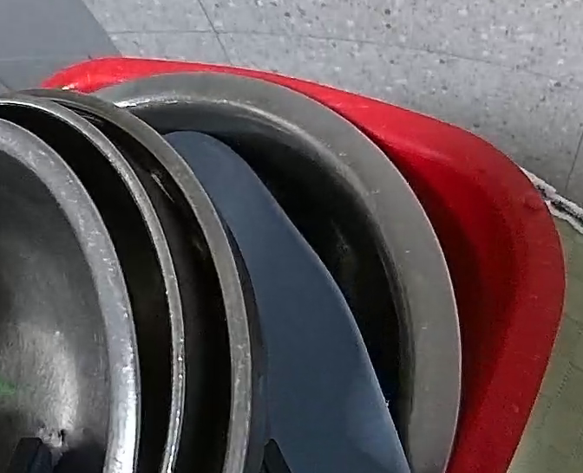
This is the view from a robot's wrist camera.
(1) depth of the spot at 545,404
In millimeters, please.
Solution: 171 millimeters
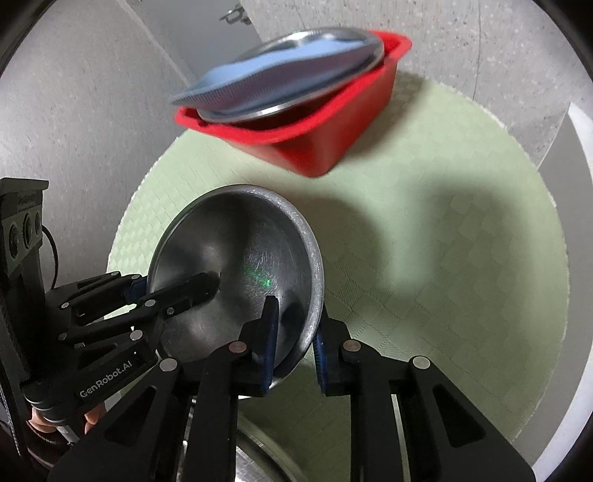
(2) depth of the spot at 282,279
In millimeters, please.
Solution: 131 millimeters
